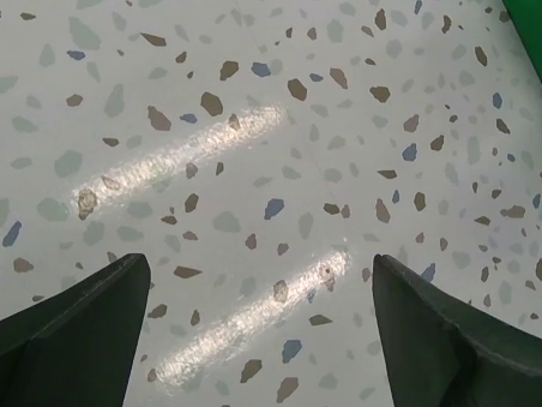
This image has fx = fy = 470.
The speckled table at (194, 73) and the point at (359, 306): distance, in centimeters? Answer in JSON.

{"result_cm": 21.4}

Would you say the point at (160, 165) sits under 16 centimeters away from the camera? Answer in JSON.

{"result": false}

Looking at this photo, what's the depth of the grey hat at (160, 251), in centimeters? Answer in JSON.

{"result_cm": null}

